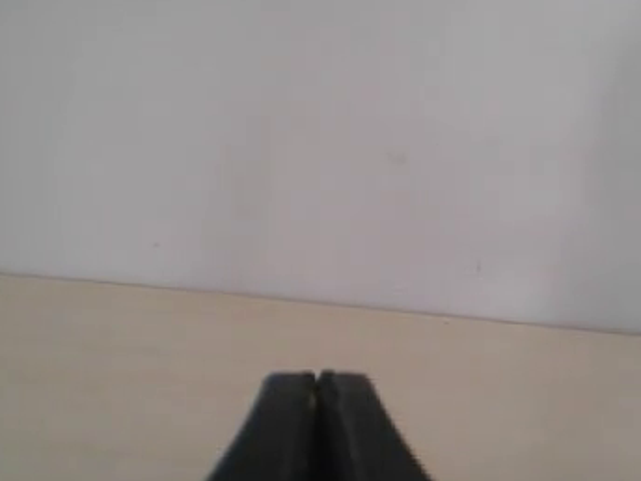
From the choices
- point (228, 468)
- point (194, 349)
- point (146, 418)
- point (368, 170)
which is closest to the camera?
point (228, 468)

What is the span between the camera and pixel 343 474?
9.1 centimetres

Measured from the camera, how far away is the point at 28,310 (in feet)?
2.102

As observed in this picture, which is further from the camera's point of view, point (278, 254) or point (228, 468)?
point (278, 254)

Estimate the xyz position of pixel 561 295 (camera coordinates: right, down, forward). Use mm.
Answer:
(194, 44, 741)

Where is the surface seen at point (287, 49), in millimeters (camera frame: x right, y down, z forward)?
(-23, -134, 635)

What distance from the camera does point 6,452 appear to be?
0.492 meters

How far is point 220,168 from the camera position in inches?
26.27

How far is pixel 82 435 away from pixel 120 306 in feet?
0.542

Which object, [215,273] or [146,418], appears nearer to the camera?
[146,418]

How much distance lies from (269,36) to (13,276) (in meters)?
0.263

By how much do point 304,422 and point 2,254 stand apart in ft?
2.045

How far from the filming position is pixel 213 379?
1.941ft

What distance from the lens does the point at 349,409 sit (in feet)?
0.344

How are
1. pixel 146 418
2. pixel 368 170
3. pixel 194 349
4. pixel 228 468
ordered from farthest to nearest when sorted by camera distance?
pixel 368 170 → pixel 194 349 → pixel 146 418 → pixel 228 468

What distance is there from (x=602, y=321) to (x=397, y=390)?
227 mm

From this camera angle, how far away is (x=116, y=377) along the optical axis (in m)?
0.576

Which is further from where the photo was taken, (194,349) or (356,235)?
(356,235)

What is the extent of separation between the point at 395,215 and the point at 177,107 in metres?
0.183

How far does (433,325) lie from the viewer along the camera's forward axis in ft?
2.372

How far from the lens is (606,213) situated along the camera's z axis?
0.715 metres

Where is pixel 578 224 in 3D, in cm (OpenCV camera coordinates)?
(20.1, -1.3, 71.6)

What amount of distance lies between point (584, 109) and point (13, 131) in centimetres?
41.3
